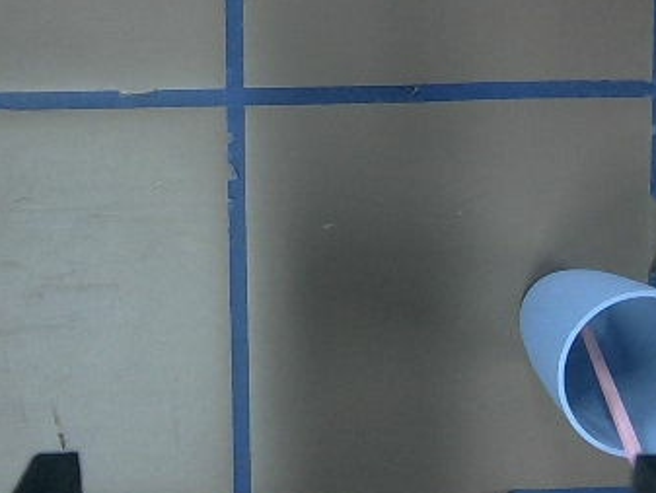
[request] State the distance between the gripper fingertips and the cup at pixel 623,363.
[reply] I'd put it at 15.1 in.
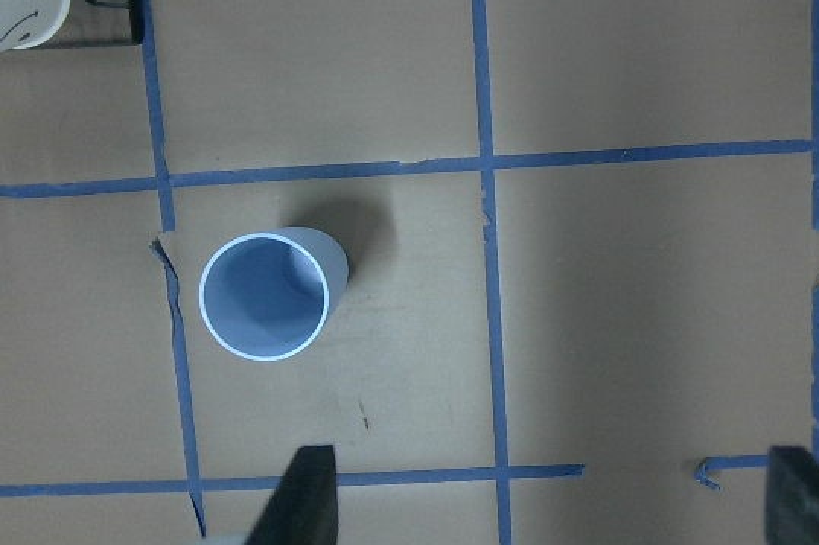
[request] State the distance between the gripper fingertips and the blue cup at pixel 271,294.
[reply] I'd put it at 15.4 in.
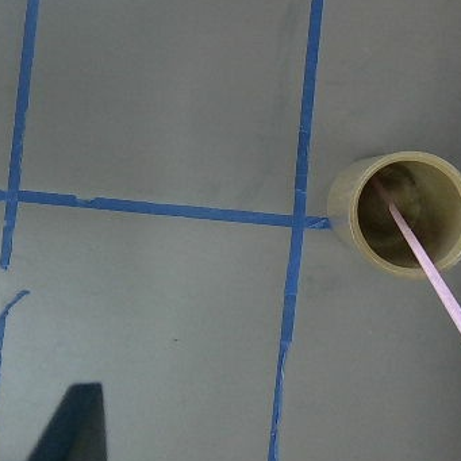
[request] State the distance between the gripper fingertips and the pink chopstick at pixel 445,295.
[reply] I'd put it at 9.6 in.
